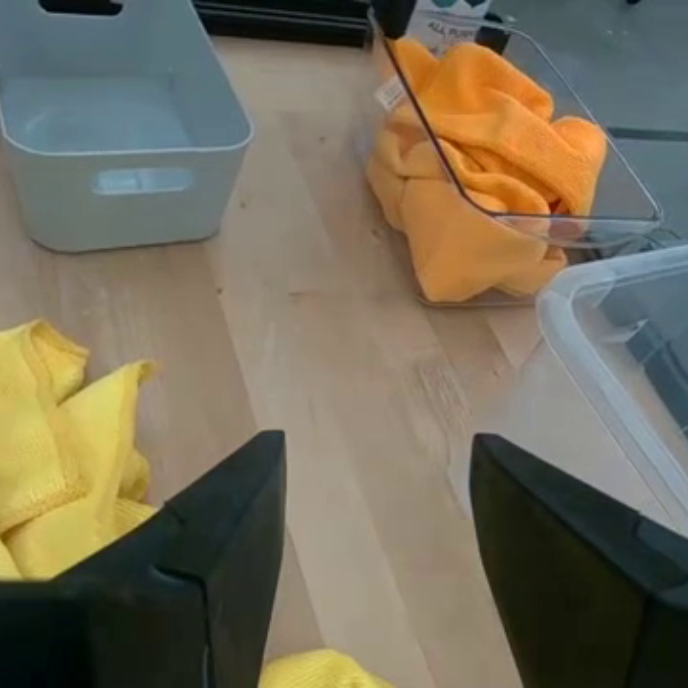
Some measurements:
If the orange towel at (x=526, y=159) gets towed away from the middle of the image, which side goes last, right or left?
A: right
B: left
B: left

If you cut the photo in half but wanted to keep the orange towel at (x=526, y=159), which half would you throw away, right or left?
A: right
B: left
B: left

